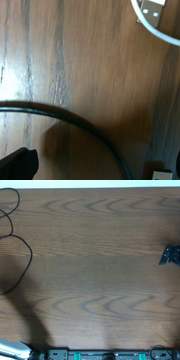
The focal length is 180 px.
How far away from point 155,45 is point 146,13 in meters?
0.02

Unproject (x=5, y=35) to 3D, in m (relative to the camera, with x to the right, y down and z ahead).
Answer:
(-0.045, -0.029, 0.103)

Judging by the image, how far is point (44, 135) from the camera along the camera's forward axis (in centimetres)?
11.0

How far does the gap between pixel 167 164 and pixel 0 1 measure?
138 mm

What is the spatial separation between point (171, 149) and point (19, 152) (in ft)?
0.30

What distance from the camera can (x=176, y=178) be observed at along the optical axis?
117mm

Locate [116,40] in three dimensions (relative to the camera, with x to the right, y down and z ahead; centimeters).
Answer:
(1.5, -2.9, 10.6)

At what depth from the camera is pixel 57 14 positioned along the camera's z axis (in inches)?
4.05

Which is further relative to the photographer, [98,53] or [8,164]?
[98,53]

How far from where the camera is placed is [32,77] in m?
0.11

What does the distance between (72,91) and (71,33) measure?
0.108 ft

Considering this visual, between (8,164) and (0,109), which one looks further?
(0,109)

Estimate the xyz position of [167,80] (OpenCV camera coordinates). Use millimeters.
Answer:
(48, -6, 110)

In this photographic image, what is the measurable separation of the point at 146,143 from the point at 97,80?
5.2 centimetres

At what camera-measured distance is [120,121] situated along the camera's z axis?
11.1 centimetres

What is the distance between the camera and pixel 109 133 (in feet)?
0.37

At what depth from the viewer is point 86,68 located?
0.350 feet

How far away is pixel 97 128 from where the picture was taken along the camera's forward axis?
4.37 inches

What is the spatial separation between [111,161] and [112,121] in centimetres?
2.6

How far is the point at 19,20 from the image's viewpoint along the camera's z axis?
4.03 inches
